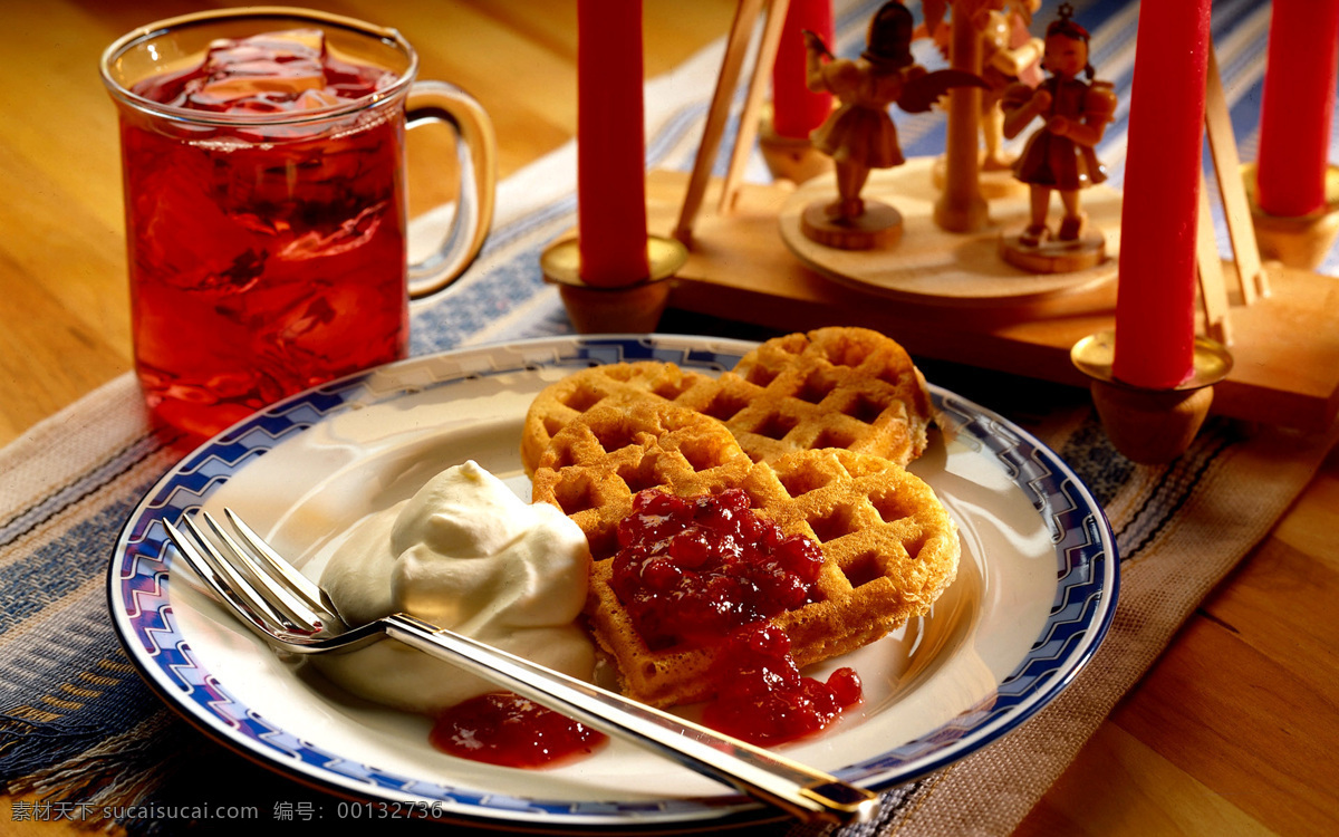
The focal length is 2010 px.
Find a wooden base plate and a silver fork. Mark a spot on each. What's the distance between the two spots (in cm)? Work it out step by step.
Wooden base plate: pixel (942, 249), depth ≈ 61.5 cm
Silver fork: pixel (556, 691), depth ≈ 42.7 cm
Gap in the image plane ≈ 15.4 cm
Depth gap = 61.5 − 42.7 = 18.8 cm
Total distance = √(gap in the image plane² + depth gap²) = √(15.4² + 18.8²) = 24.3 cm
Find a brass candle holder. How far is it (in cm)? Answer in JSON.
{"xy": [1149, 407], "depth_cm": 52.3}
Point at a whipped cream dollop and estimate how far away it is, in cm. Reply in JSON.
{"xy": [458, 587], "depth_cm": 45.7}
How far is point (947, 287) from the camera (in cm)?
58.8
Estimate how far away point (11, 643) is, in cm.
49.2
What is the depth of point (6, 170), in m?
0.71
